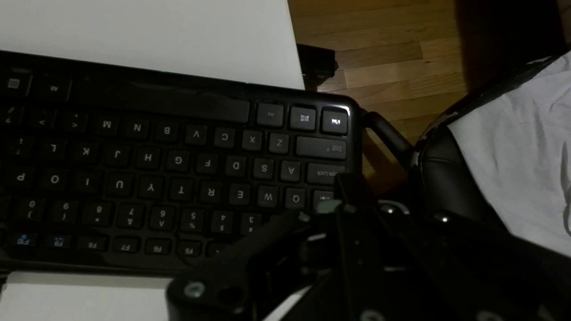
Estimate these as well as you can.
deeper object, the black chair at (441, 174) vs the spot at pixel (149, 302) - The black chair at (441, 174)
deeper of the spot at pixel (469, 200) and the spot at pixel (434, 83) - The spot at pixel (434, 83)
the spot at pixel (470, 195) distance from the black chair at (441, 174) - 6.2cm
